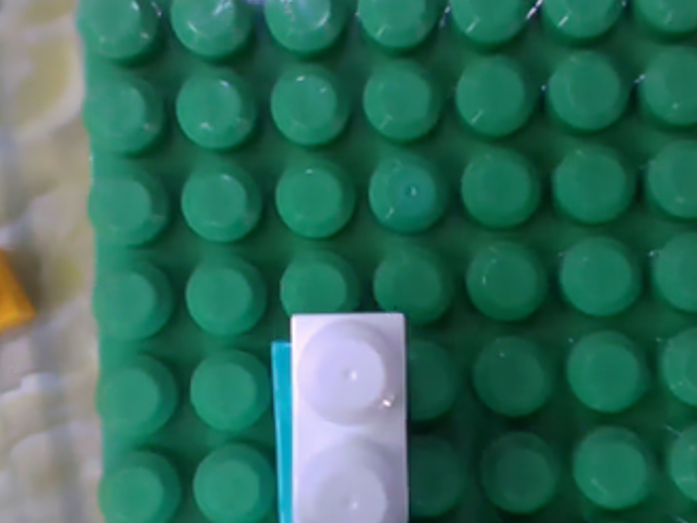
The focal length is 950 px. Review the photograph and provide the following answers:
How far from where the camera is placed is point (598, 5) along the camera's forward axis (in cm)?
32.4

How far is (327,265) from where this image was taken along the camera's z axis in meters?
0.32

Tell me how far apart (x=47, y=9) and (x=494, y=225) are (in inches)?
7.98

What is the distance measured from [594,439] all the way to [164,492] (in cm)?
14.3

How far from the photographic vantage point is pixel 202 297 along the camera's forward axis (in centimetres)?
31.9

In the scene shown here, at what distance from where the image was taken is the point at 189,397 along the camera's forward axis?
321 mm

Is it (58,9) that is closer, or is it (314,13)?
(314,13)

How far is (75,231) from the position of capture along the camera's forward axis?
38.3 cm

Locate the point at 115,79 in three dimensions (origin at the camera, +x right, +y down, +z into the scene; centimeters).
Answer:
(-7.9, -6.1, 32.7)

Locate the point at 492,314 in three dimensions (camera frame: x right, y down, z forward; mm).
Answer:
(48, 18, 319)

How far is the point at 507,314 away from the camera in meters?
0.32

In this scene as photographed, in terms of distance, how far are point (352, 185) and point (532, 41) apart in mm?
80

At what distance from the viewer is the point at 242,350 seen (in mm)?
323

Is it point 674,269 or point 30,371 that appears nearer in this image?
point 674,269

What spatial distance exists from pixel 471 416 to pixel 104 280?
0.13 meters

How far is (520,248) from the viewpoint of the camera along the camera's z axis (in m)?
0.32

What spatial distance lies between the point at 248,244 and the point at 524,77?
10.9 cm

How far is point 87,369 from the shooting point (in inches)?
14.92

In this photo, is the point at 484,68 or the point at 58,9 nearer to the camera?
the point at 484,68

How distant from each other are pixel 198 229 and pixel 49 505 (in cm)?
13.6

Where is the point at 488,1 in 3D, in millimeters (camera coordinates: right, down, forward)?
(47, -88, 325)
